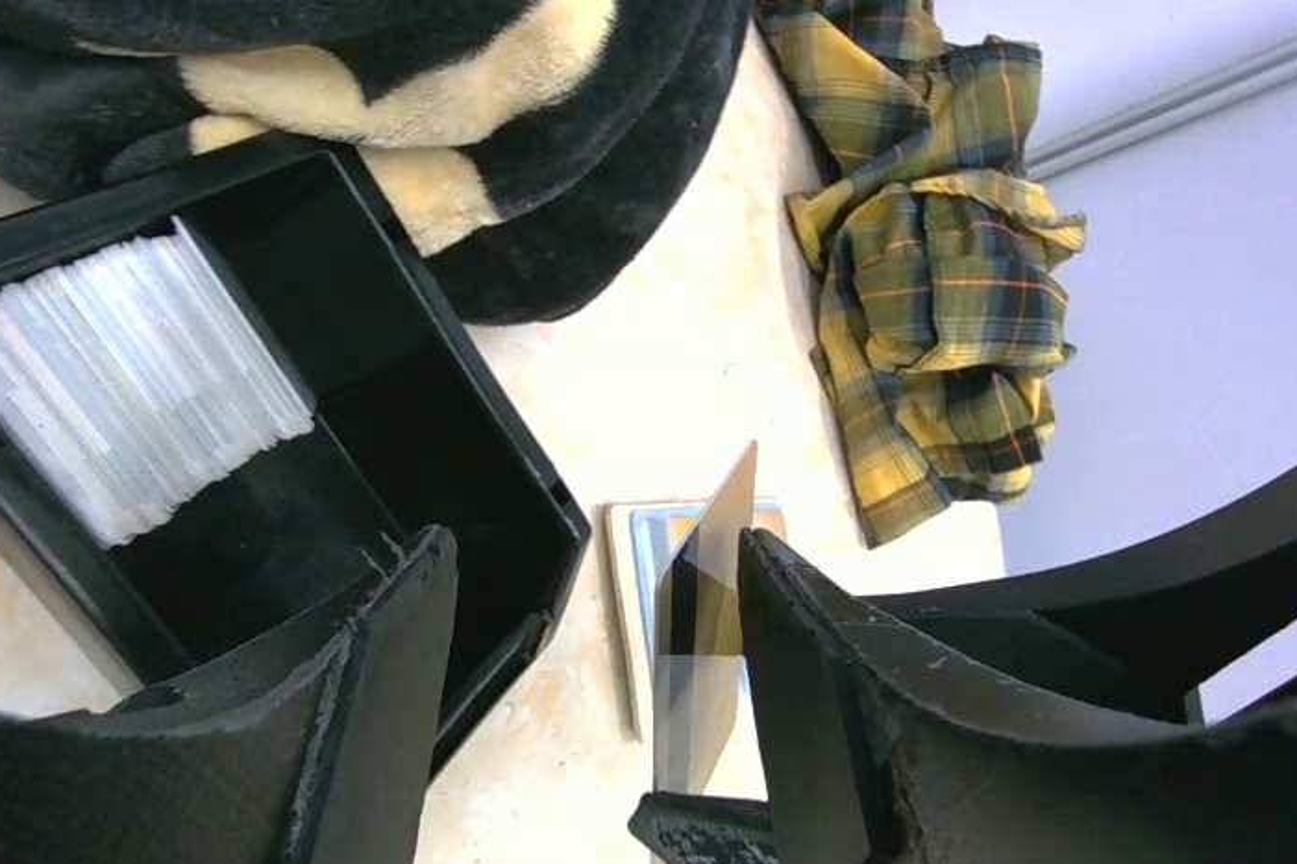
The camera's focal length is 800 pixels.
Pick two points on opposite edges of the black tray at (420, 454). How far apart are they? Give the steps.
Real size ≈ 11.8 cm
Edge pixels: (36, 589), (440, 293)
Apparent size = sqrt((440 - 36)^2 + (589 - 293)^2) = 501 px
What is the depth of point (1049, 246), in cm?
52.6
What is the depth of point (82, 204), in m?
0.164
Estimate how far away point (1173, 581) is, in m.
0.145
